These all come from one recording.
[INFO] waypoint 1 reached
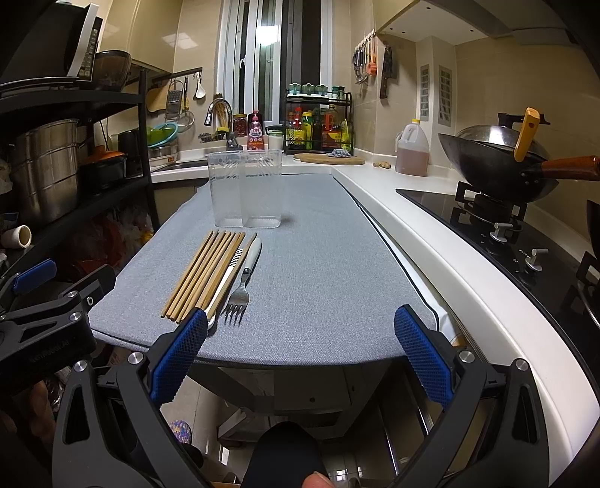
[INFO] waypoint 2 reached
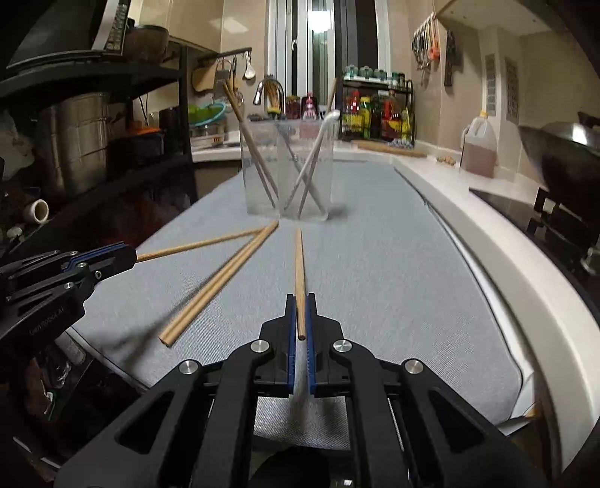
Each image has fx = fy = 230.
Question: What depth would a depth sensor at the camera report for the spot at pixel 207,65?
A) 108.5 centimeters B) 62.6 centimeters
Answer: A

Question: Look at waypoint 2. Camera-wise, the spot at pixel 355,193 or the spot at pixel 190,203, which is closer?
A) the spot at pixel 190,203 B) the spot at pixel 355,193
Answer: B

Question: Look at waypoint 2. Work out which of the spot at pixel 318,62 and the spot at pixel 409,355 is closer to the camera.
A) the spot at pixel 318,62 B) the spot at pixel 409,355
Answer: B

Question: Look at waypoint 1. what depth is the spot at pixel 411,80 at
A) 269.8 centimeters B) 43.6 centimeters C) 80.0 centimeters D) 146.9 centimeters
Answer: C

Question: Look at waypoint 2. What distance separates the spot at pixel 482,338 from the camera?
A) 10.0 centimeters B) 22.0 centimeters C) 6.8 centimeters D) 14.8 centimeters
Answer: D

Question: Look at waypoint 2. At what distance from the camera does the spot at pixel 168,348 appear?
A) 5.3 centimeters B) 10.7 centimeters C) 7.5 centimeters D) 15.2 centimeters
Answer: D

